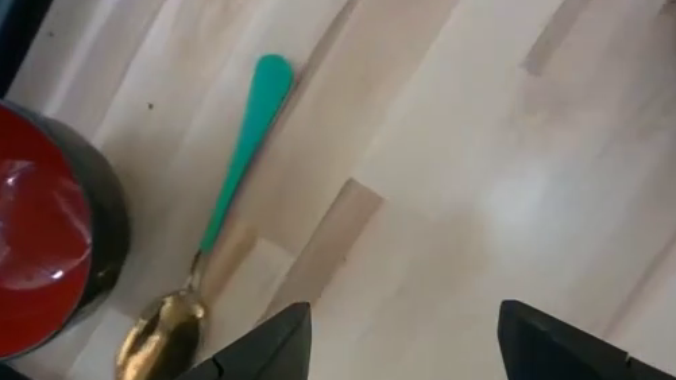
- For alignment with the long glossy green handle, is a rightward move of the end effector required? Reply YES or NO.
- NO
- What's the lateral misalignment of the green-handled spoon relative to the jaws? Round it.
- Left: 12 cm
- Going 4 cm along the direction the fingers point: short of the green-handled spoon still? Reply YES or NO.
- YES
